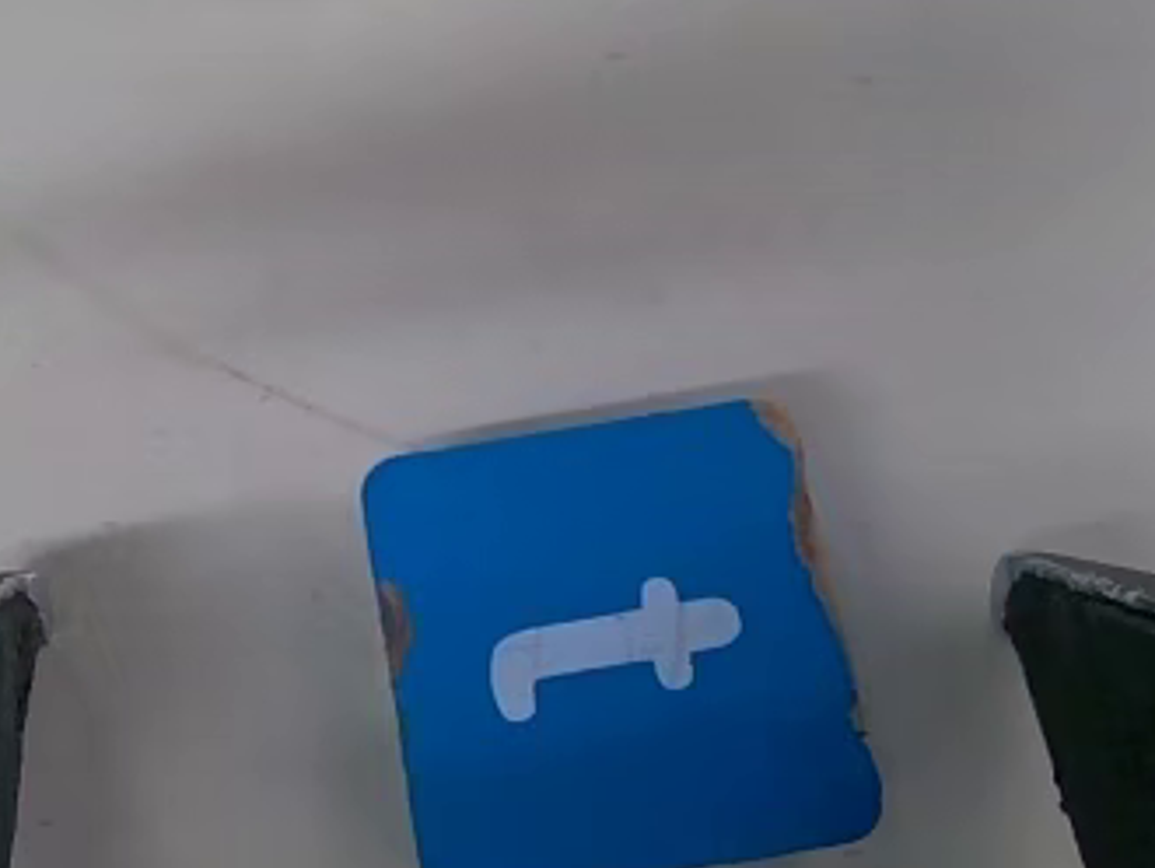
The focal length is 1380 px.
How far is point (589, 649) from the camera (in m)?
0.10
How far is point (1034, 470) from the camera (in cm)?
10.8
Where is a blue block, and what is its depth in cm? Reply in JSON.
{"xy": [621, 677], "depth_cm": 9.7}
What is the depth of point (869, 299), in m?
0.11
